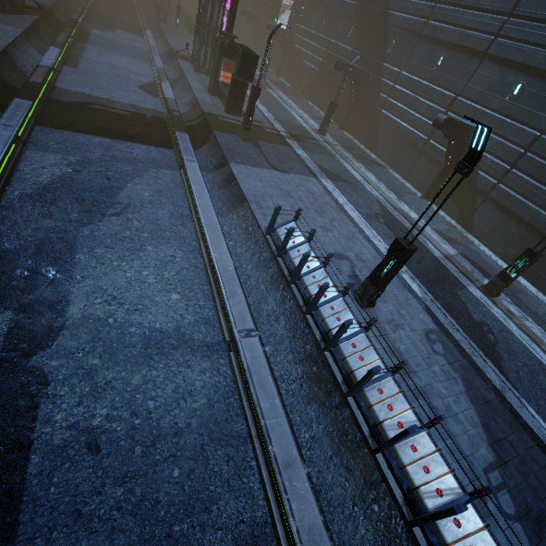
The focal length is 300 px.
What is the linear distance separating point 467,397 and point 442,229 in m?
11.8

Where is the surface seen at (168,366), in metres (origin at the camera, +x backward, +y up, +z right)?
(-7.22, -2.26, -2.52)

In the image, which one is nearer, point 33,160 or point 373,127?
point 33,160

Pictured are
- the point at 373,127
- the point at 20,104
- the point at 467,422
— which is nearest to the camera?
the point at 467,422

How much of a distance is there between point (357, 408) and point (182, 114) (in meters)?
20.5

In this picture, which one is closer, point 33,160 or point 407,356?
point 407,356

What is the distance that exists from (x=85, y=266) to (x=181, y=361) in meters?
4.06

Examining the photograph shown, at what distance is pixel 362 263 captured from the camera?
37.7 feet

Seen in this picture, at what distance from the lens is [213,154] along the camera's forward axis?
15.5 meters

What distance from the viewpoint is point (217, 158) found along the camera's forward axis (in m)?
15.1

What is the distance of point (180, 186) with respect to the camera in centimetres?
1332

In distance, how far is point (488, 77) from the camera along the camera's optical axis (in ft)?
57.0

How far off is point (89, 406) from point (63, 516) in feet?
5.74

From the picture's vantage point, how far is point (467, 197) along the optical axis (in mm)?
18551

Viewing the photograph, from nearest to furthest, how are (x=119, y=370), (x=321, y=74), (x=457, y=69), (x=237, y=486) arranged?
1. (x=237, y=486)
2. (x=119, y=370)
3. (x=457, y=69)
4. (x=321, y=74)

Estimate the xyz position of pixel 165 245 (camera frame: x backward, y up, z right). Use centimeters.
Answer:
(-1023, 96, -370)

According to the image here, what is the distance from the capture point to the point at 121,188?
1173 cm

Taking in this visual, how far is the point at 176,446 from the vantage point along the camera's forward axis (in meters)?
6.09

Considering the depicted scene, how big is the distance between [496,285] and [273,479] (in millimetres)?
12304

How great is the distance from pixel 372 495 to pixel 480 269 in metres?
13.2

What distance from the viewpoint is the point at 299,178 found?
15.7m

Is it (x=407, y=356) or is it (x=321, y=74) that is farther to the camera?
(x=321, y=74)

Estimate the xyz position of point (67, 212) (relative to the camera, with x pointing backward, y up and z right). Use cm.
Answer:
(-984, 203, -681)
